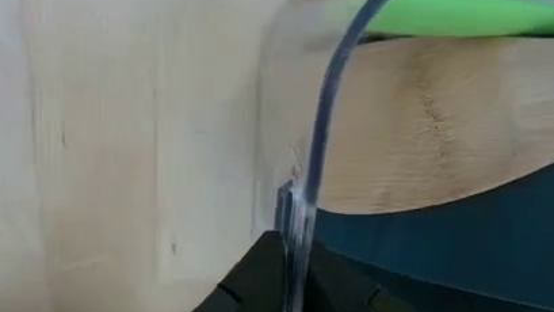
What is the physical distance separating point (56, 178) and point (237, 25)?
0.319 feet

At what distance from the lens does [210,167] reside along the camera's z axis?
0.621 feet

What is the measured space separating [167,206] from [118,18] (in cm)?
8.0

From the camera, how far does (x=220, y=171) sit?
191 mm

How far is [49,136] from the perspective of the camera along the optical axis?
16.9 cm

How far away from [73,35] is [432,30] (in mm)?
129

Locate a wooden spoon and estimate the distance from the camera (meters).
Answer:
[442,115], 0.160 meters

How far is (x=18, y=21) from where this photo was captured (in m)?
0.153

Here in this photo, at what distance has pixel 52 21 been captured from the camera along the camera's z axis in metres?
0.156

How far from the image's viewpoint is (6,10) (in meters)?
0.151

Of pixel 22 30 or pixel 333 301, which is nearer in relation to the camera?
pixel 333 301

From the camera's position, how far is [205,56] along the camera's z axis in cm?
17.3

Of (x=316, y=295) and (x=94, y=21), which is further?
(x=94, y=21)

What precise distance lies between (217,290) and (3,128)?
138mm

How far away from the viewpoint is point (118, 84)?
16.9 centimetres

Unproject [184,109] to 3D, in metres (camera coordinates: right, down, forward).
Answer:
(-0.038, -0.019, 0.178)

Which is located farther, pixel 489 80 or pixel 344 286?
pixel 489 80

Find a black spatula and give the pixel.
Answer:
(509, 238)

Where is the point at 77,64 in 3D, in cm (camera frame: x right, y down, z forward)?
(-7.6, -3.5, 16.3)
